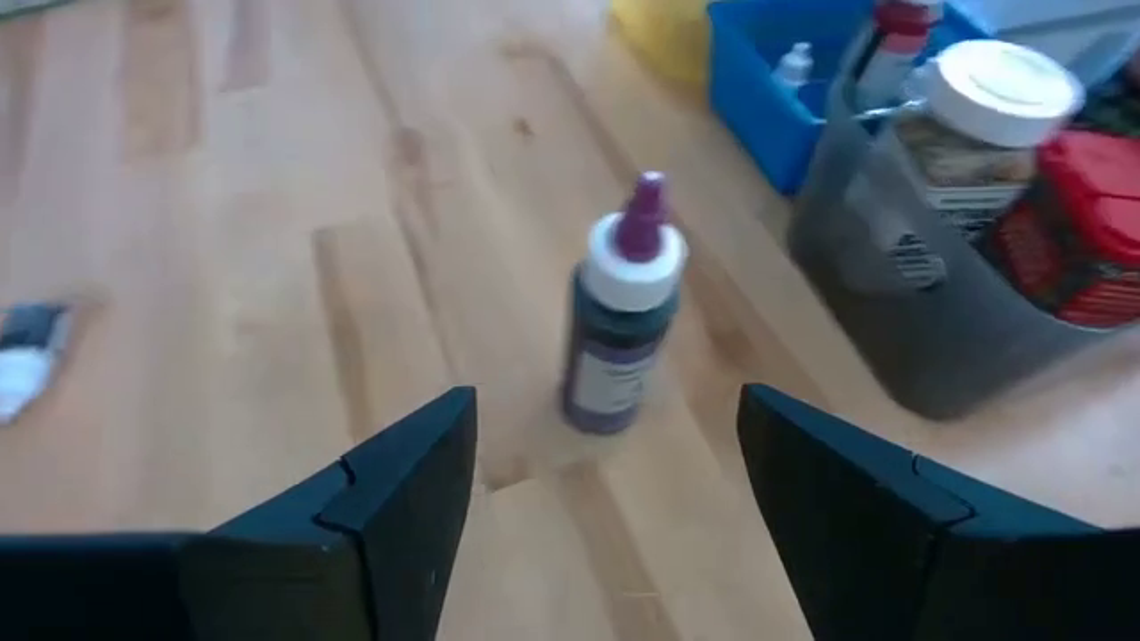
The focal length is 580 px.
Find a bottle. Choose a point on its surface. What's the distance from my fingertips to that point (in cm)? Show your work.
Where the fingertips would meet: at (622, 416), depth ≈ 10.9 cm
Bottle: at (627, 275), depth ≈ 15.9 cm
Ahead = object depth − fingertip depth = 15.9 − 10.9 = 5.0 cm
Right of the fingertips ≈ 0.6 cm
Down from the fingertips ≈ -3.0 cm
Straight-line distance = √(ahead² + right² + down²) = √(5.0² + 0.6² + (-3.0)²) = 5.9 cm
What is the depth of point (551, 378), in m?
0.247
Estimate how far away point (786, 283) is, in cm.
28.4
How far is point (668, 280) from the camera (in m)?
0.161
